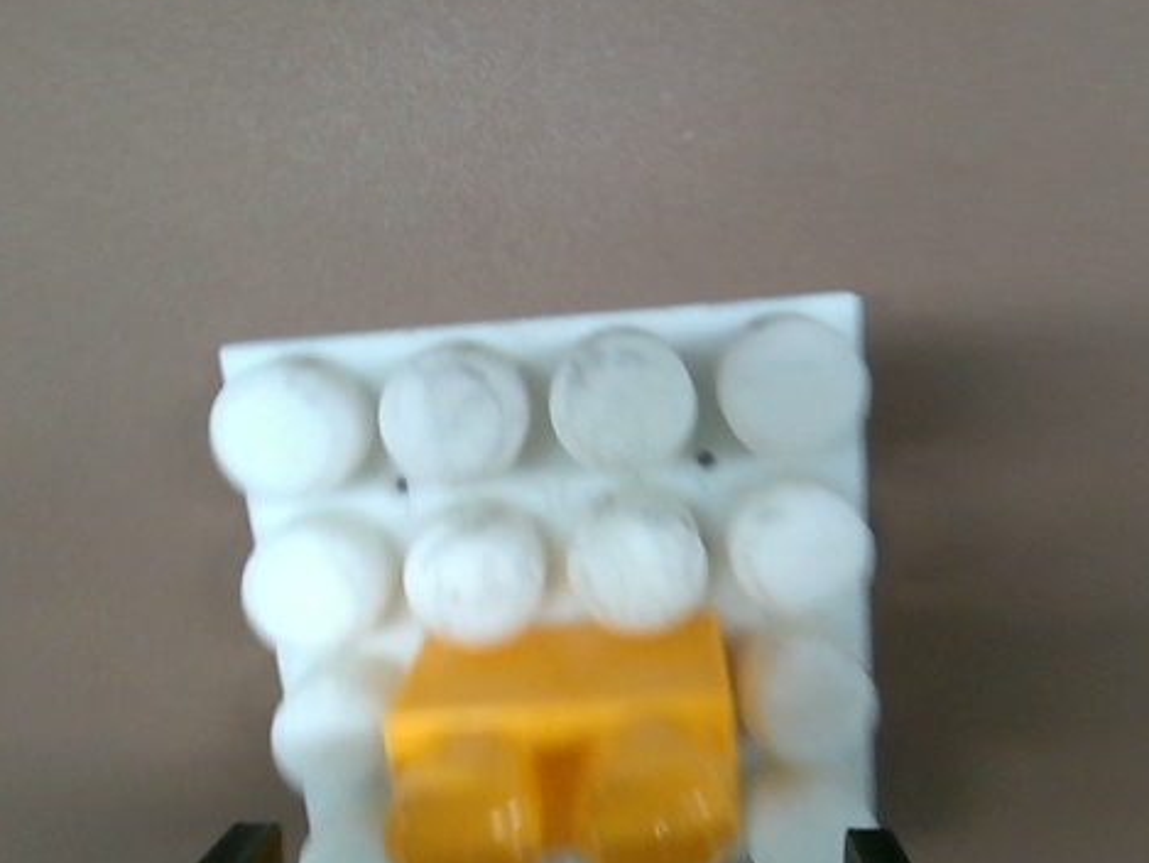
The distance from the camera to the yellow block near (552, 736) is 17 cm.
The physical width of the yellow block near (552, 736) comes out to 6 cm.
